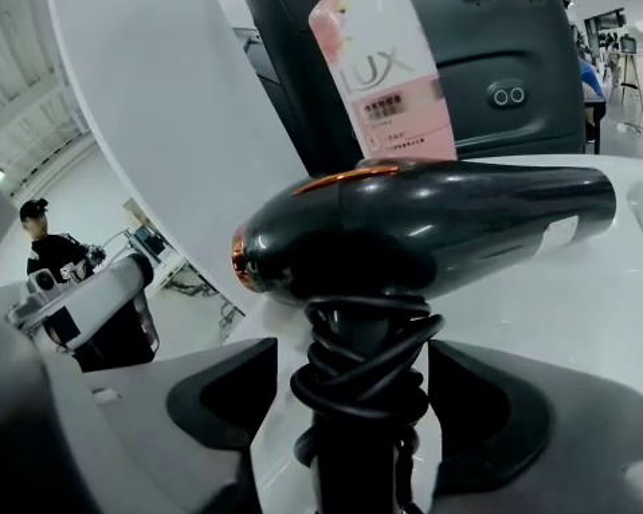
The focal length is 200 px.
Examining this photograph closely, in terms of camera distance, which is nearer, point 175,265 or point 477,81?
point 477,81

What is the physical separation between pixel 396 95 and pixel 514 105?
0.838 ft

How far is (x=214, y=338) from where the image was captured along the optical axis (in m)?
0.43

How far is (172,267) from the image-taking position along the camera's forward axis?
0.36 m

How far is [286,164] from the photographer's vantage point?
329 mm

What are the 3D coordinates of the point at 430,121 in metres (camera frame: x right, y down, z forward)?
(0.066, -0.084, 0.098)

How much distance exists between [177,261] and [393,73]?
44.6cm

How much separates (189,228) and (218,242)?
4.1 cm

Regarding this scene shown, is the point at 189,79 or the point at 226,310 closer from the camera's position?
the point at 189,79

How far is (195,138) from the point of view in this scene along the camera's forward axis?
22.3 cm

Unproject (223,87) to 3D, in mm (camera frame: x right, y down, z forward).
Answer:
(-152, -239, 229)

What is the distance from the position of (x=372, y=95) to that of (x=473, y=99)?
230 millimetres

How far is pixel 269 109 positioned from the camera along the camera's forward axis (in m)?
0.29

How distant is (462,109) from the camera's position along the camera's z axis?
0.20 metres

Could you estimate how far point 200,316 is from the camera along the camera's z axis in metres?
0.41

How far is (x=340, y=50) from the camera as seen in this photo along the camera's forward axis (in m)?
0.08
